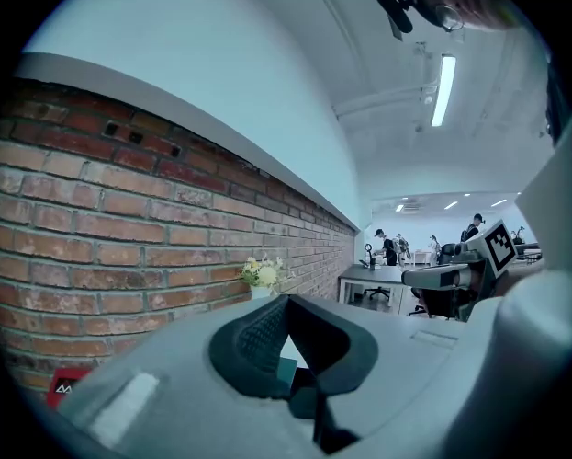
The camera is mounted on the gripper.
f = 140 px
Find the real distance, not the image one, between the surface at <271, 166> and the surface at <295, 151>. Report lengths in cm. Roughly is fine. Approximately 15 centimetres.
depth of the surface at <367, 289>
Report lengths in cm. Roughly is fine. It's roughly 272 centimetres from the lens.
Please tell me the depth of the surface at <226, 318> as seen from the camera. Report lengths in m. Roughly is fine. 0.07 metres, roughly.
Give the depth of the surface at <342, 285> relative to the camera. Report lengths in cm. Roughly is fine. 157 centimetres, roughly.
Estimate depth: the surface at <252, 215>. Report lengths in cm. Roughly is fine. I'd say 55 centimetres.
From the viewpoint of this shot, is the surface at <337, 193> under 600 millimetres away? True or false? false
